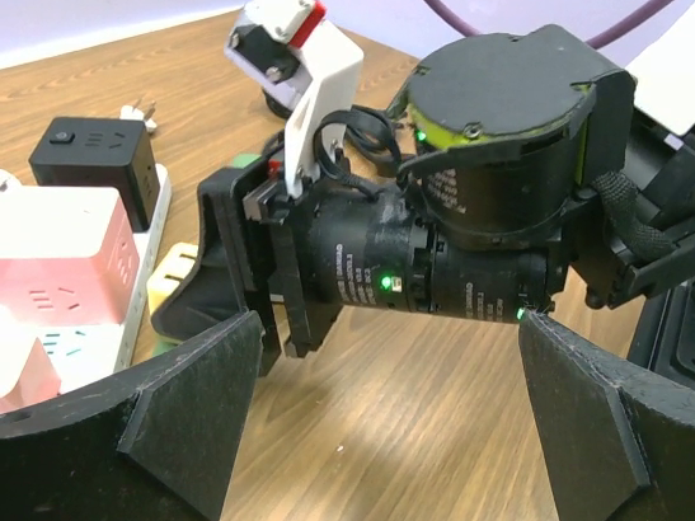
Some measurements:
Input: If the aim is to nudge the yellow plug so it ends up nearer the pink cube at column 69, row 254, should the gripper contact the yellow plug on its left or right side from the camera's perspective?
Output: right
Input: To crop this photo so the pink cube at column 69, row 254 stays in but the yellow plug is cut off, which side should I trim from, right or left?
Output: right
